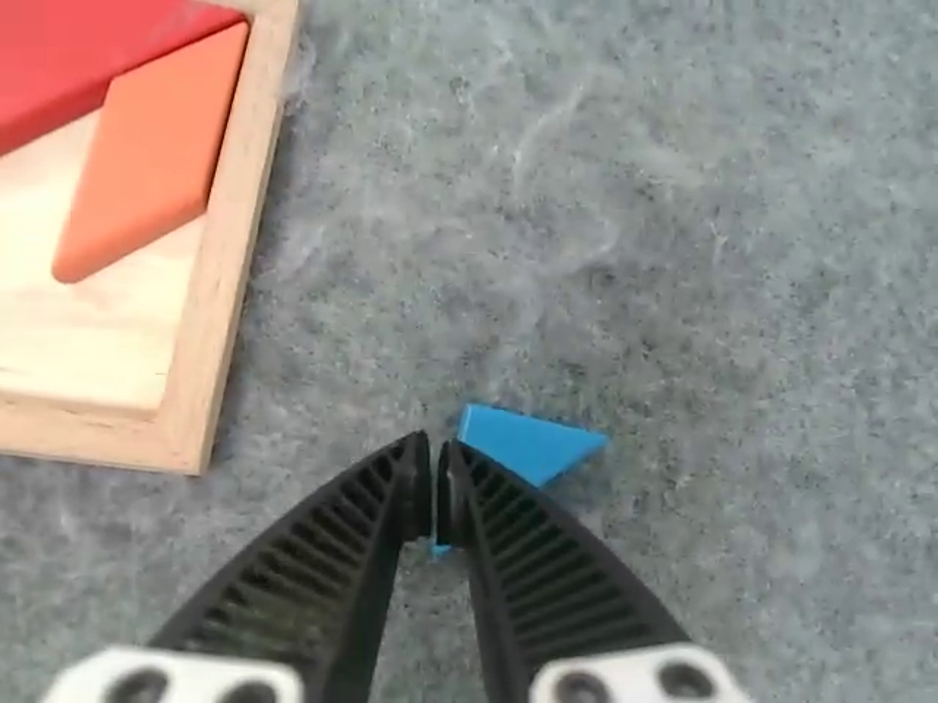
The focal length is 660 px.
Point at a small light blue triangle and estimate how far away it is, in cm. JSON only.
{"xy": [535, 440], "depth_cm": 15.1}
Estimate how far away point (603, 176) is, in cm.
18.5
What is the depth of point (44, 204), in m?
0.148
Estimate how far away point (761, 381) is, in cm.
18.0
